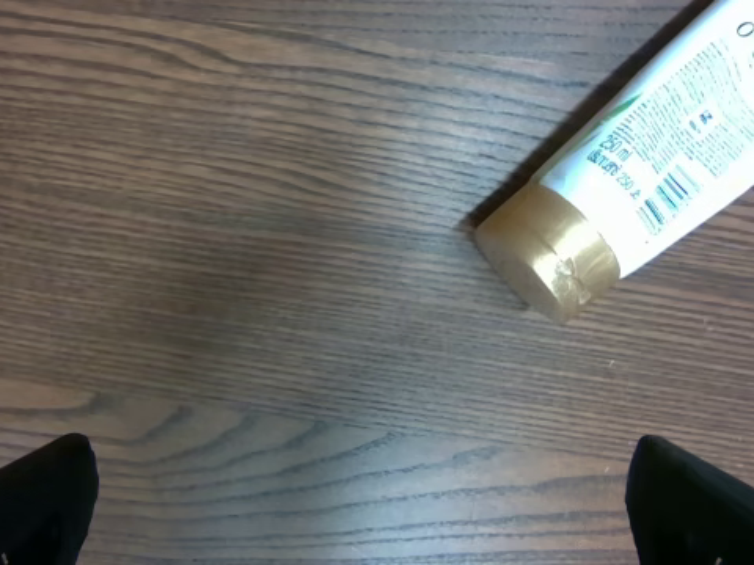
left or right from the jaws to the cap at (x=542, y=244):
right
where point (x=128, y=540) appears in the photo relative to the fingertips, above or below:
below
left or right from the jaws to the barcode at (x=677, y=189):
right
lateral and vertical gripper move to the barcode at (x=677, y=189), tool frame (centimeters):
11.0 right, 2.6 up
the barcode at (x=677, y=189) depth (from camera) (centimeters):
17.0
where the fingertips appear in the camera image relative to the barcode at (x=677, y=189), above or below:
below
